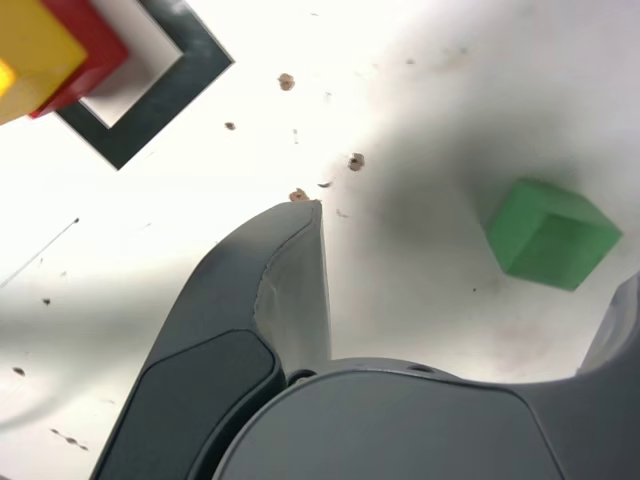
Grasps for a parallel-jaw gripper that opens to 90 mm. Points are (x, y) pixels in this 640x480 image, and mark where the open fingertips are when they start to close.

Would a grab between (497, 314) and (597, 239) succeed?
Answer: No

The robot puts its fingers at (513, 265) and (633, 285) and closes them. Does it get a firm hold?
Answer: No

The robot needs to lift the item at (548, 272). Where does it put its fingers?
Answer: [[486, 182], [623, 214]]

